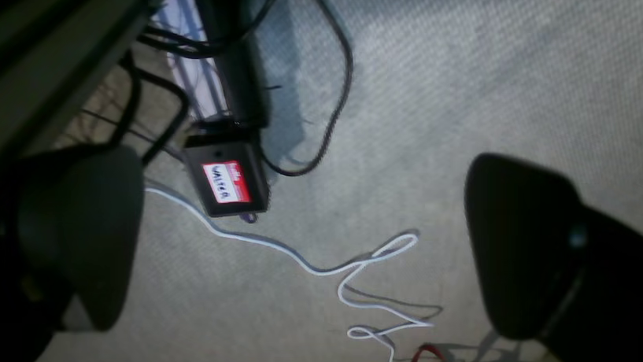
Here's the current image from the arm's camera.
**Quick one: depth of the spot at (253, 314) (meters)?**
Approximately 0.519 m.

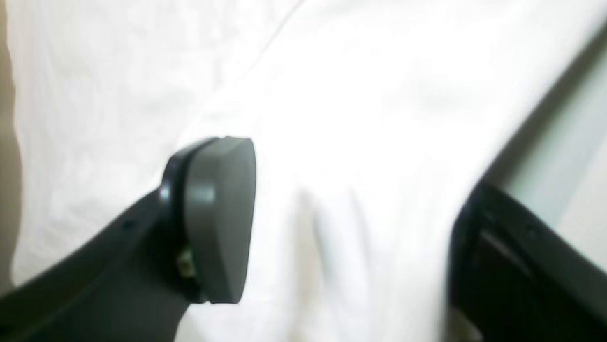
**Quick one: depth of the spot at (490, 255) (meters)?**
Approximately 0.077 m.

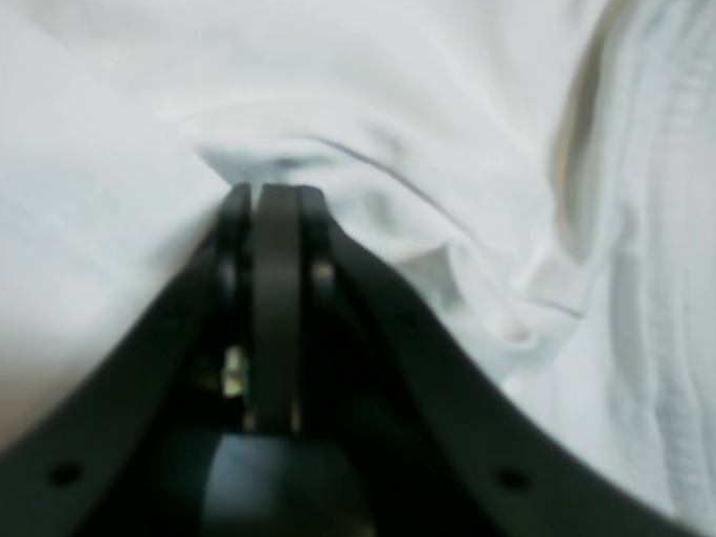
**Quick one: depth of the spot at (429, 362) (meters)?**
Approximately 0.077 m.

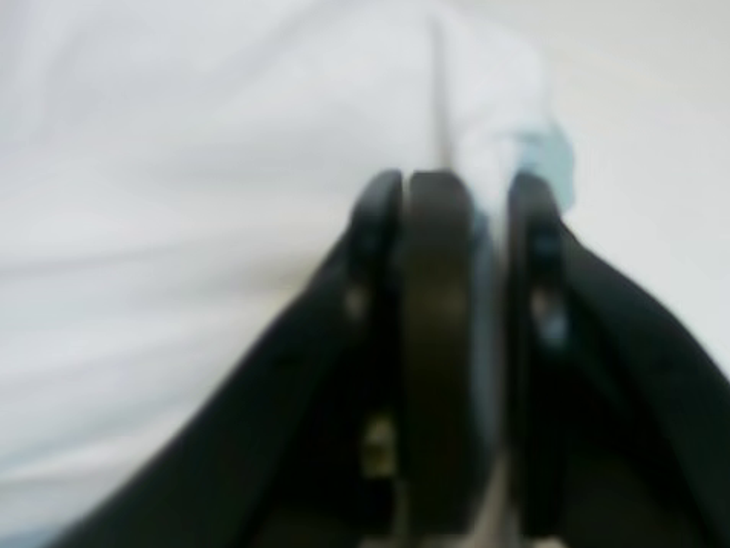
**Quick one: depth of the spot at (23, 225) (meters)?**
Approximately 0.142 m.

